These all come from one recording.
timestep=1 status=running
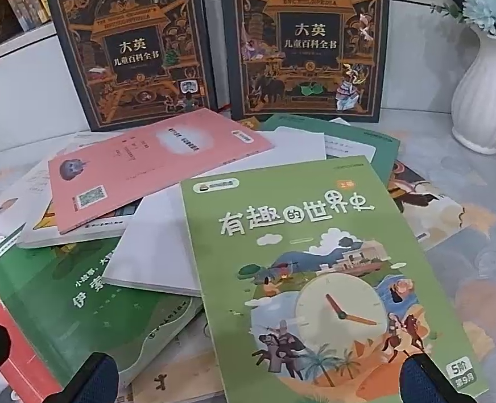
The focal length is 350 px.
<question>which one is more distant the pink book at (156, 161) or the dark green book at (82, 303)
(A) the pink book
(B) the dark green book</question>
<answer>A</answer>
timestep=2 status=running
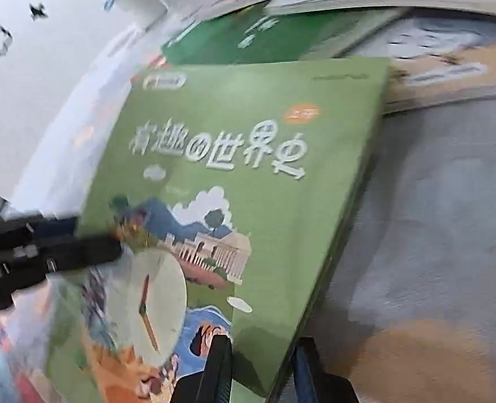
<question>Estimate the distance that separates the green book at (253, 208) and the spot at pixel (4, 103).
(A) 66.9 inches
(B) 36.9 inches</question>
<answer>A</answer>
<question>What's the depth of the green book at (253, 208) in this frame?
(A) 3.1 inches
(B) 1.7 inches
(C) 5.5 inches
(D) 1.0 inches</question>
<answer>C</answer>
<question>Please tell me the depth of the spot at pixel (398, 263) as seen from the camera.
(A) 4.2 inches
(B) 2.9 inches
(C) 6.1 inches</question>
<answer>A</answer>
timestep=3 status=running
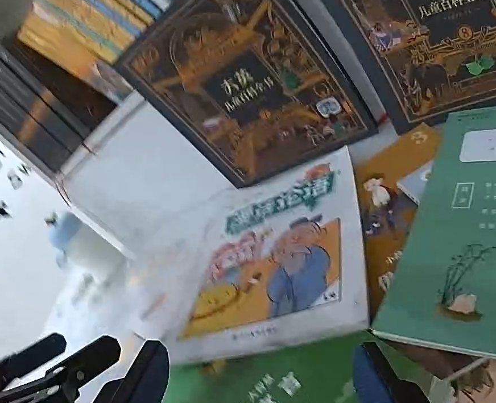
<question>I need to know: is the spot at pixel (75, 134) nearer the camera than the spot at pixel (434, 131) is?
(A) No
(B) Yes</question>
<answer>A</answer>
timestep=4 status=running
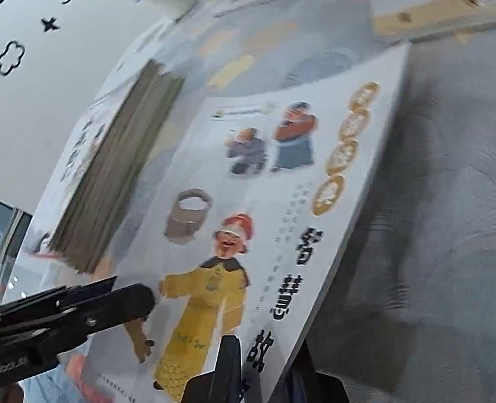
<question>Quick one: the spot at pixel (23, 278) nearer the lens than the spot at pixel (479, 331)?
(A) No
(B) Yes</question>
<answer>A</answer>
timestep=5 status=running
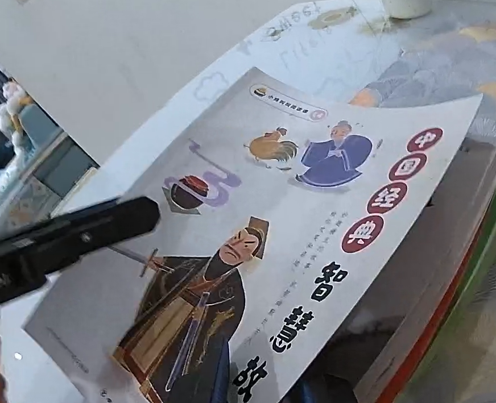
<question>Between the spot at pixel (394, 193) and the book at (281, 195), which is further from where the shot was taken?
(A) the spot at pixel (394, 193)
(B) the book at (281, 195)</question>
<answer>B</answer>
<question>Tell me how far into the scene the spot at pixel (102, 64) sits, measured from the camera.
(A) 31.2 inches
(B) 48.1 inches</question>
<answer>B</answer>
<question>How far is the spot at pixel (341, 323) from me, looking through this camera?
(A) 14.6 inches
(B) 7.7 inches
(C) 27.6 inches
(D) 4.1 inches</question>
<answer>D</answer>
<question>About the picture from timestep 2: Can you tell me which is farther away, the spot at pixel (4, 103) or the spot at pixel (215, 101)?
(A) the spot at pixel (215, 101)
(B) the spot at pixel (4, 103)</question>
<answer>B</answer>
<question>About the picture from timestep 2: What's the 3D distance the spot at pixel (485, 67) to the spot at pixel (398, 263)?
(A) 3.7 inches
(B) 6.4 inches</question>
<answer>A</answer>
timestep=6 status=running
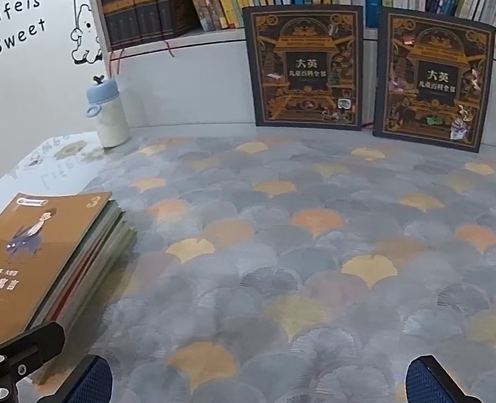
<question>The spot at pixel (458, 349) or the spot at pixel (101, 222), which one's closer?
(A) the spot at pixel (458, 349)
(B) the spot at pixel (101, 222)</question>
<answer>A</answer>
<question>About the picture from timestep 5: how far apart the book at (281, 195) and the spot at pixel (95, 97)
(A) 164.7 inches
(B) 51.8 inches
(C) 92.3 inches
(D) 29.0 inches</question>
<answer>B</answer>
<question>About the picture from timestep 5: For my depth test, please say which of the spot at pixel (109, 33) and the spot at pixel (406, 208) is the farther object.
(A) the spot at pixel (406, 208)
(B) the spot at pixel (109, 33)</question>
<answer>B</answer>
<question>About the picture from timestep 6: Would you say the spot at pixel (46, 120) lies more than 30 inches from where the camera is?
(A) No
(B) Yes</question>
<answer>B</answer>
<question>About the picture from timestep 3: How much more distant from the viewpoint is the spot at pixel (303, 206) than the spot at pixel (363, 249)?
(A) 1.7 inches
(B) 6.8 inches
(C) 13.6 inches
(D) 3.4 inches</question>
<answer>D</answer>
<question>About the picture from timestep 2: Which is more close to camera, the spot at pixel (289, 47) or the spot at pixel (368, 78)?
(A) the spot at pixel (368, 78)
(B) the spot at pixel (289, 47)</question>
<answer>A</answer>
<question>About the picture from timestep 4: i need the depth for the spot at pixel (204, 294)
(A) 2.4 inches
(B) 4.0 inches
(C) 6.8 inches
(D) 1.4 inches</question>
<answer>C</answer>
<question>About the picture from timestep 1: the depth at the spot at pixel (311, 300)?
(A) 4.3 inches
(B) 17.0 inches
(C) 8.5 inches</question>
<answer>C</answer>
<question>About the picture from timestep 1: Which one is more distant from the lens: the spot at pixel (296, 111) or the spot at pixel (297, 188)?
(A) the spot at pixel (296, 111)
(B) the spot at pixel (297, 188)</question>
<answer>A</answer>
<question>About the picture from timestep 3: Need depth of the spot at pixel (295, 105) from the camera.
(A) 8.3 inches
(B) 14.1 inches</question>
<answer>B</answer>
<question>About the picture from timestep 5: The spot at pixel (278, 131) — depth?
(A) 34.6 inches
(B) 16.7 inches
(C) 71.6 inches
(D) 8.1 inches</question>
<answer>D</answer>
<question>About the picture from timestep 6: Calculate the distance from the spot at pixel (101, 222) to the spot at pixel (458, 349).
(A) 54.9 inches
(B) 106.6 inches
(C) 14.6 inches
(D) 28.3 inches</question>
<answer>C</answer>
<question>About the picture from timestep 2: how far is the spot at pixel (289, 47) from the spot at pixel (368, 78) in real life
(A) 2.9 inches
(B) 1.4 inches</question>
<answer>A</answer>
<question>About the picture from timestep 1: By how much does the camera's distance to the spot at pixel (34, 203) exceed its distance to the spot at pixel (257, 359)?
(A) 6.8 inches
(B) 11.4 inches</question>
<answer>A</answer>
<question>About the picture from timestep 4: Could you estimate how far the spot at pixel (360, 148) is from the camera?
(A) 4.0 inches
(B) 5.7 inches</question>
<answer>B</answer>
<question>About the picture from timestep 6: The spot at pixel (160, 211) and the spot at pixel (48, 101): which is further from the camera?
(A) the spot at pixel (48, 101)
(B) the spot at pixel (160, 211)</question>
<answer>A</answer>
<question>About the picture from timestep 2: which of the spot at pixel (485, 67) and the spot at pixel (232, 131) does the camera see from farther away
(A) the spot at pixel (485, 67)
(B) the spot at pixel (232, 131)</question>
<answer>B</answer>
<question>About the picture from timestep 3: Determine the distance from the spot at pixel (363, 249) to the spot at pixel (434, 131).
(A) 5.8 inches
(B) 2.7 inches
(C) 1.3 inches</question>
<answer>A</answer>
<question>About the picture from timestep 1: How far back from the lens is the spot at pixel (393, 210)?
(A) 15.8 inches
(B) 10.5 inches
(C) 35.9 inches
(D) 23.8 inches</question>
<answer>B</answer>
